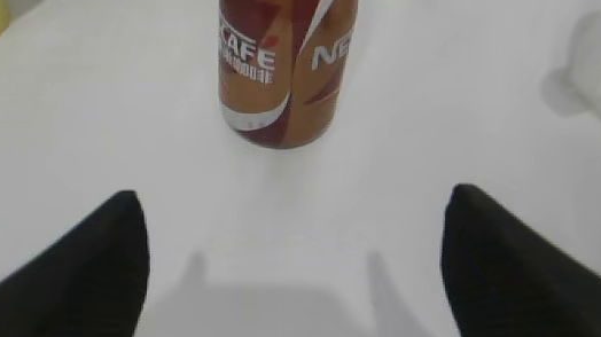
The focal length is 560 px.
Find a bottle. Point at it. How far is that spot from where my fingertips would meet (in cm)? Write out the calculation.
Where the fingertips would meet: at (299, 234), depth ≈ 12.1 cm
Bottle: at (288, 2), depth ≈ 19.6 cm
Forward = object depth - fingertip depth = 19.6 - 12.1 = 7.5 cm
Right of the fingertips ≈ -0.5 cm
Down from the fingertips ≈ -6.5 cm
Straight-line distance = sqrt(forward^2 + right^2 + down^2) = sqrt(7.5^2 + (-0.5)^2 + (-6.5)^2) = 9.9 cm
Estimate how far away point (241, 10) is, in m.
0.203
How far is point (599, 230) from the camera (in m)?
0.243
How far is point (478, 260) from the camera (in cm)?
10.2
